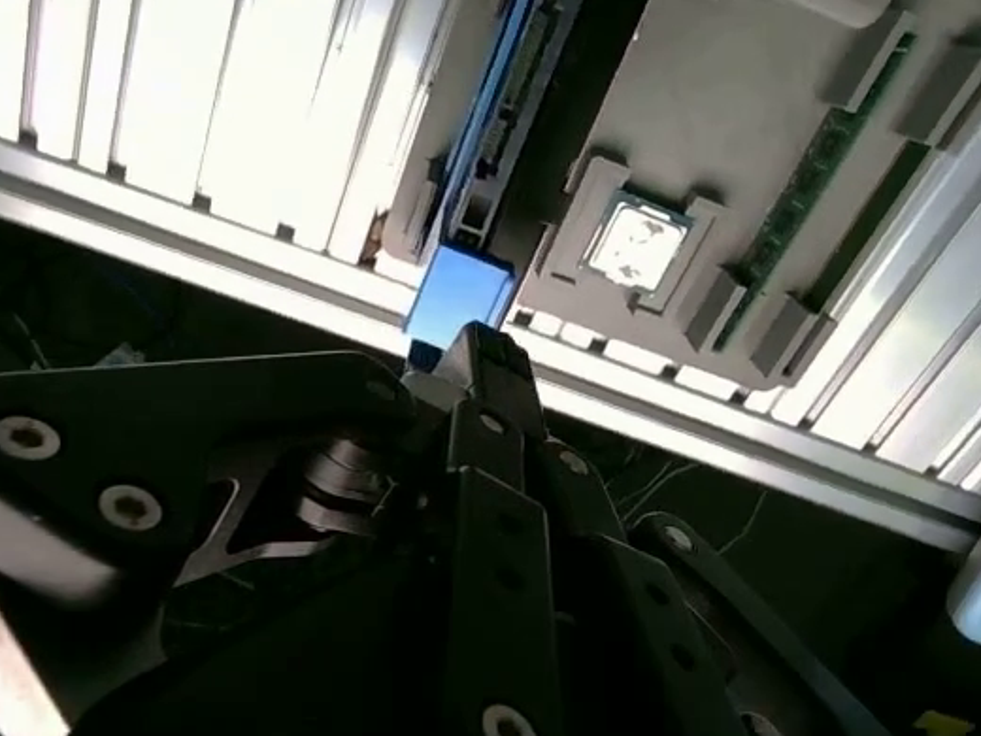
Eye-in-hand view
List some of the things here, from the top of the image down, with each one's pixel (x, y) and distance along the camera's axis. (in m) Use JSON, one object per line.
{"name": "green RAM stick", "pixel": [838, 131], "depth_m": 0.299}
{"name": "silver CPU chip", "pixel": [636, 242], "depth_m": 0.325}

